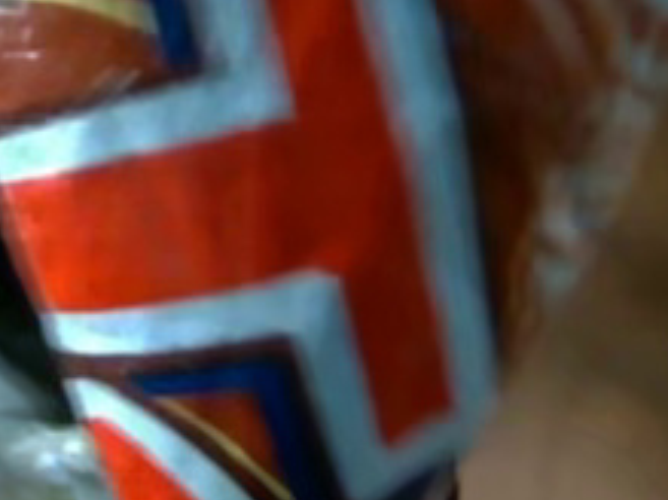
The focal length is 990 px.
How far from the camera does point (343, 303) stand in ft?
0.207

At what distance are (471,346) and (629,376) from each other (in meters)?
0.358

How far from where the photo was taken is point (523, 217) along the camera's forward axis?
0.067 meters

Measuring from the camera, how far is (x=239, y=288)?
0.203 feet

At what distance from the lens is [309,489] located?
63 mm

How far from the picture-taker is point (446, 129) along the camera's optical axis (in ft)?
0.211

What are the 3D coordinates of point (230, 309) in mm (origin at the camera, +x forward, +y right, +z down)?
(62, -7, 4)

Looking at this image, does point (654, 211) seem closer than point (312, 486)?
No

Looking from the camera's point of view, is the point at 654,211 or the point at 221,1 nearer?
the point at 221,1

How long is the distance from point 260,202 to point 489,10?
0.77 inches

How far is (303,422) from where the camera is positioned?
6.3 centimetres

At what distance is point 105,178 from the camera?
0.199 feet

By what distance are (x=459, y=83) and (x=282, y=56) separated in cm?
1.2

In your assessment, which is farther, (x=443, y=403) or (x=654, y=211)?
(x=654, y=211)

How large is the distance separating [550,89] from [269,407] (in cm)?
2.8

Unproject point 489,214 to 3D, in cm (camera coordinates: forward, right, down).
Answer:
(6.6, 1.0, -0.2)

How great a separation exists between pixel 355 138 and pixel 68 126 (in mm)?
18

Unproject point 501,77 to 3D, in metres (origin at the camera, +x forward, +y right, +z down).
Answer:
(0.065, 0.011, -0.011)

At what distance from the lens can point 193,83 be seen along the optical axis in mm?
61

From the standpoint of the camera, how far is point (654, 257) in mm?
433
